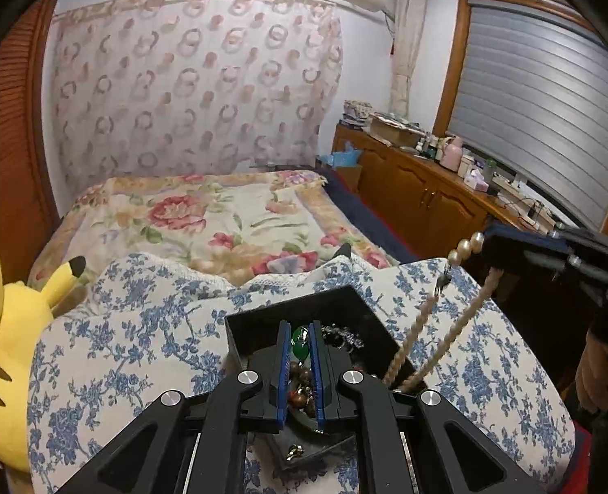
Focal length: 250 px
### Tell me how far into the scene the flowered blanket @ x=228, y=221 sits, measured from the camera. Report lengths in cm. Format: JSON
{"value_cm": 92.8}

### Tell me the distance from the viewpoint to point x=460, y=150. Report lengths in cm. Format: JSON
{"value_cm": 133.2}

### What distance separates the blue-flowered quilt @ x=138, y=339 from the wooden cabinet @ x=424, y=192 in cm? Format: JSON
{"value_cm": 155.4}

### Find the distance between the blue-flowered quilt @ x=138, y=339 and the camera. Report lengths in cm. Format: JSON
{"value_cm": 20.7}

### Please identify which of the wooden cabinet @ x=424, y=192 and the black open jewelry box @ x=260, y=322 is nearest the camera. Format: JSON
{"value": "black open jewelry box"}

